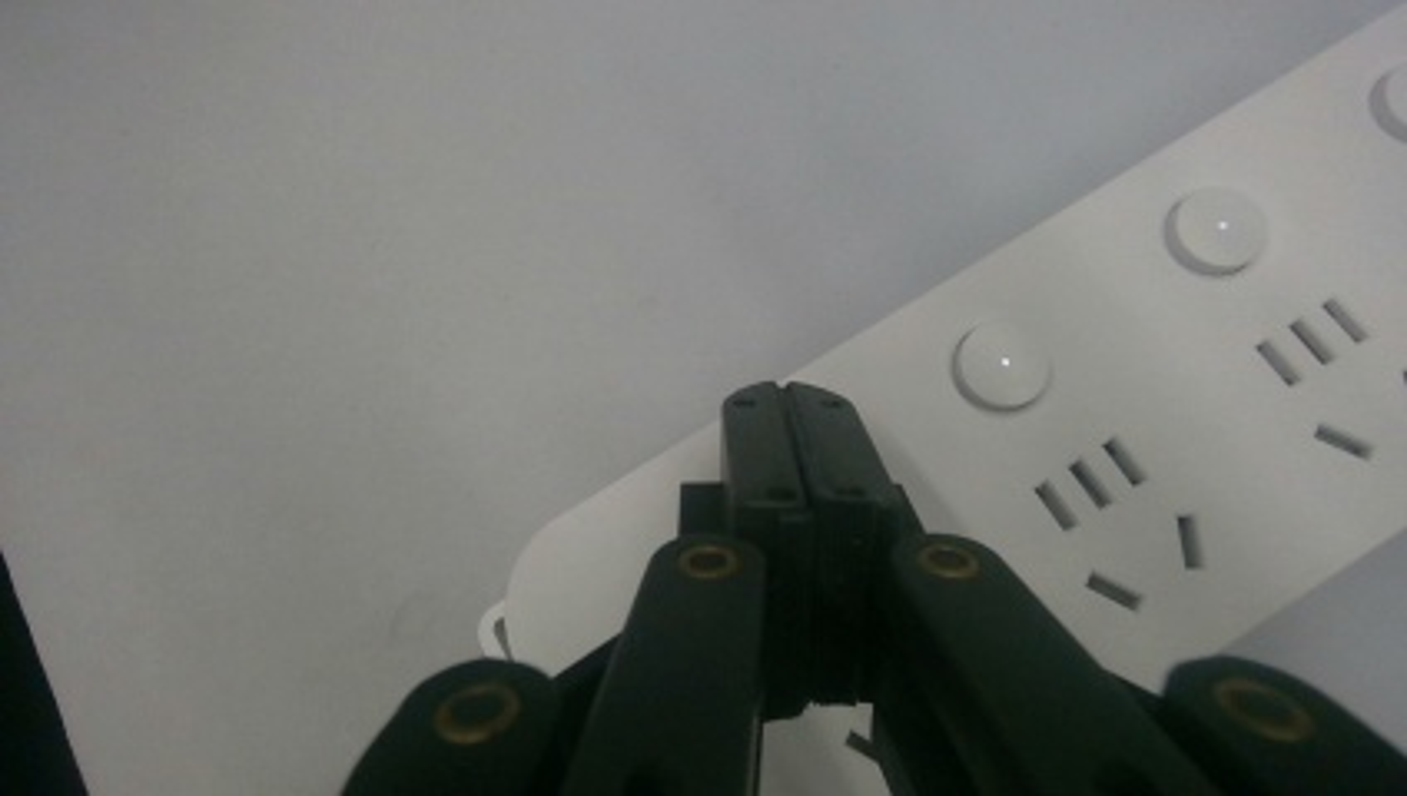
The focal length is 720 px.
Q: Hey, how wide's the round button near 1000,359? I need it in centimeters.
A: Close to 1.4 centimeters.
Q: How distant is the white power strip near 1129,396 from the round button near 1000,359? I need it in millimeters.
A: Estimated: 20 millimeters.
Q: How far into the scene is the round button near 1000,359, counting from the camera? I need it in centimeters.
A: It's 11.3 centimeters away.
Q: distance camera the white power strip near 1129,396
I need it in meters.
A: It's about 0.111 meters away.
